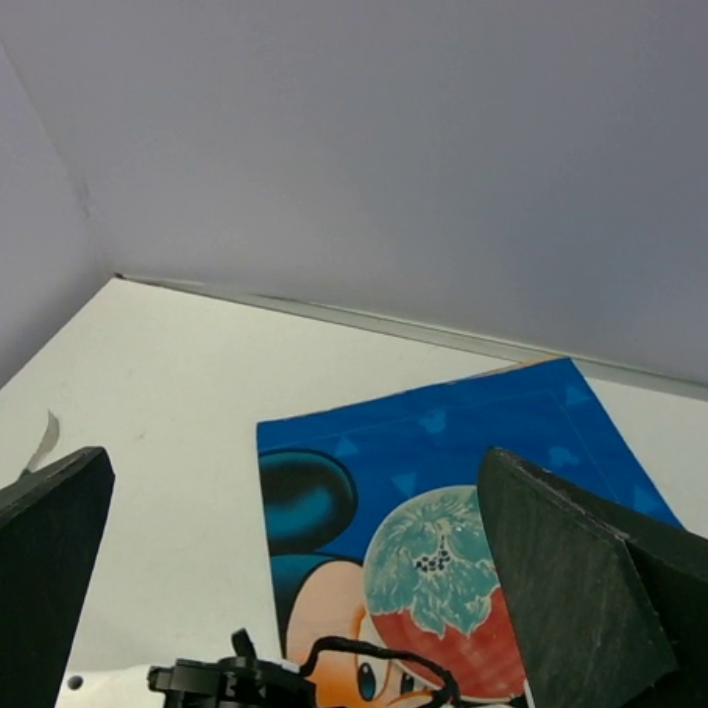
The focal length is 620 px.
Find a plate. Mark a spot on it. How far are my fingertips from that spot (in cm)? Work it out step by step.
Where the fingertips would meet: at (291, 458), depth ≈ 14.9 cm
Plate: at (453, 590), depth ≈ 59.8 cm
Ahead = object depth - fingertip depth = 59.8 - 14.9 = 44.9 cm
Right of the fingertips ≈ 15.8 cm
Down from the fingertips ≈ 19.2 cm
Distance = √(ahead² + right² + down²) = √(44.9² + 15.8² + 19.2²) = 51.3 cm
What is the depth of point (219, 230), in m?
0.952
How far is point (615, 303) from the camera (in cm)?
72.4
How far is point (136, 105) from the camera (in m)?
0.845
